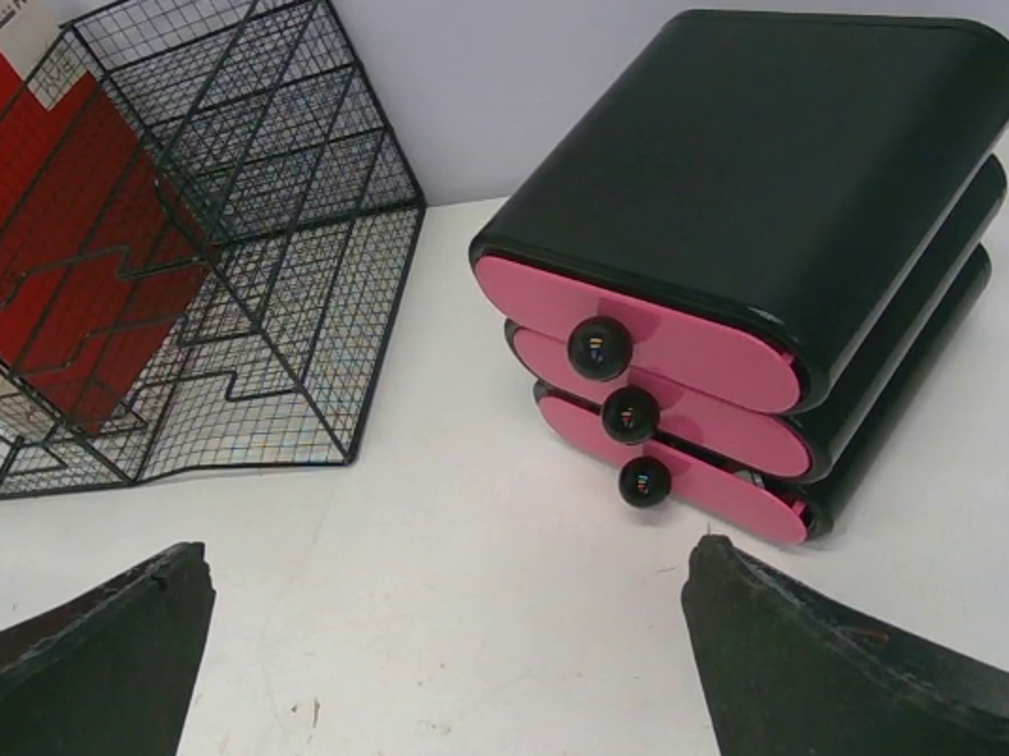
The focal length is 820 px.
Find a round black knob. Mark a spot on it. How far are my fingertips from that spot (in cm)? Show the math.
Where the fingertips would meet: pixel (448, 556), depth: about 14.9 cm
Round black knob: pixel (601, 339), depth: about 36.4 cm
Forward = object depth - fingertip depth = 36.4 - 14.9 = 21.5 cm
Right of the fingertips: about 6.7 cm
Down from the fingertips: about -7.1 cm
Straight-line distance = sqrt(forward^2 + right^2 + down^2) = sqrt(21.5^2 + 6.7^2 + (-7.1)^2) = 23.6 cm
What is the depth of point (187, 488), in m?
0.66
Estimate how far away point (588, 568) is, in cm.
48.7
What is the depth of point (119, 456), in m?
0.72
